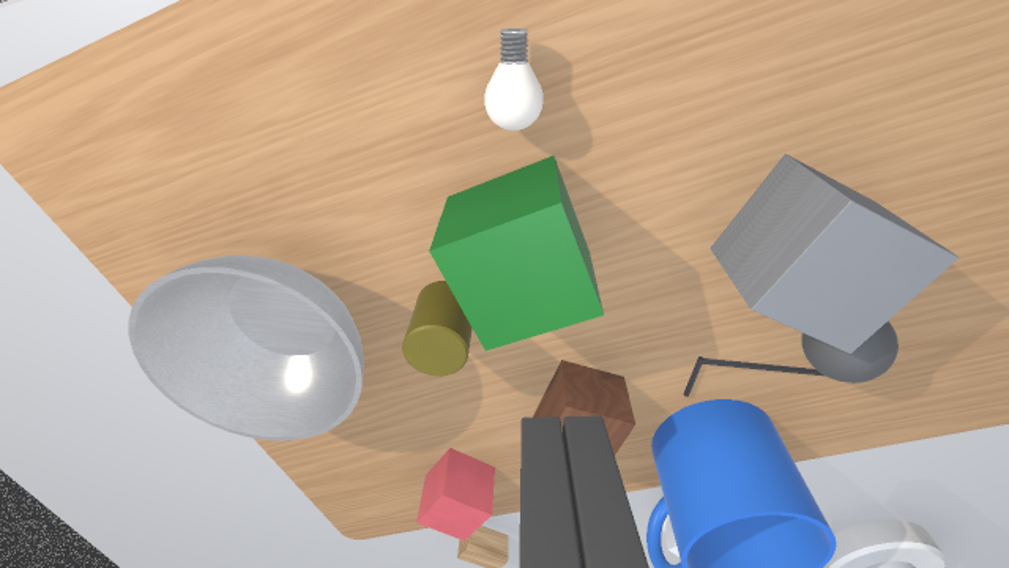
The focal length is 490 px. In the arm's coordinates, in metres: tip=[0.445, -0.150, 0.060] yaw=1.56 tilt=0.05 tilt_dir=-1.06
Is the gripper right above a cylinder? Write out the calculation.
Cylinder: at (437, 332)
Going straight down, the gripper lands at: (546, 252)
Offset right in the picture ≈ -0.052 m
Offset up in the picture ≈ -0.053 m
Picture right, in the arm's axes = (cos(yaw), sin(yaw)) = (cos(1.56), sin(1.56)) = (0.011, 1.000)
Picture up, in the arm's axes = (-sin(yaw), cos(yaw)) = (-1.000, 0.011)
Move = offset right · picture right + offset up · picture up = -0.052 · (0.011, 1.000) + (-0.053) · (-1.000, 0.011) = (0.052, -0.053) m
Target = tip + move = (0.445, -0.150) + (0.052, -0.053) = (0.497, -0.203) m
Distance to move = √(0.052² + (-0.053)²) = 0.074 m
Lined up (within 0.02 m)? 0.074 ≥ 0.02, so no
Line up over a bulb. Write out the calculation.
Bulb: at (513, 85)
Going straight down, the gripper lands at: (546, 252)
Offset right in the picture ≈ -0.014 m
Offset up in the picture ≈ 0.058 m
Picture right, in the arm's axes = (cos(yaw), sin(yaw)) = (cos(1.56), sin(1.56)) = (0.011, 1.000)
Picture up, in the arm's axes = (-sin(yaw), cos(yaw)) = (-1.000, 0.011)
Move = offset right · picture right + offset up · picture up = -0.014 · (0.011, 1.000) + 0.058 · (-1.000, 0.011) = (-0.058, -0.013) m
Target = tip + move = (0.445, -0.150) + (-0.058, -0.013) = (0.387, -0.163) m
Distance to move = √((-0.058)² + (-0.013)²) = 0.059 m
Lined up to begin with (within 0.02 m)? 0.059 ≥ 0.02, so no
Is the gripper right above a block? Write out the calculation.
Block: at (516, 256)
Going straight down, the gripper lands at: (546, 252)
Offset right in the picture ≈ -0.012 m
Offset up in the picture ≈ -0.002 m
Picture right, in the arm's axes = (cos(yaw), sin(yaw)) = (cos(1.56), sin(1.56)) = (0.011, 1.000)
Picture up, in the arm's axes = (-sin(yaw), cos(yaw)) = (-1.000, 0.011)
Move = offset right · picture right + offset up · picture up = -0.012 · (0.011, 1.000) + (-0.002) · (-1.000, 0.011) = (0.002, -0.012) m
Target = tip + move = (0.445, -0.150) + (0.002, -0.012) = (0.447, -0.162) m
Distance to move = √(0.002² + (-0.012)²) = 0.012 m
Lined up (within 0.02 m)? 0.012 < 0.02, so yes
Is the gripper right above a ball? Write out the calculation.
Ball: at (856, 363)
Going straight down, the gripper lands at: (546, 252)
Offset right in the picture ≈ 0.159 m
Offset up in the picture ≈ -0.073 m
Picture right, in the arm's axes = (cos(yaw), sin(yaw)) = (cos(1.56), sin(1.56)) = (0.011, 1.000)
Picture up, in the arm's axes = (-sin(yaw), cos(yaw)) = (-1.000, 0.011)
Move = offset right · picture right + offset up · picture up = 0.159 · (0.011, 1.000) + (-0.073) · (-1.000, 0.011) = (0.075, 0.158) m
Target = tip + move = (0.445, -0.150) + (0.075, 0.158) = (0.520, 0.008) m
Distance to move = √(0.075² + 0.158²) = 0.175 m
Lined up (within 0.02 m)? 0.175 ≥ 0.02, so no
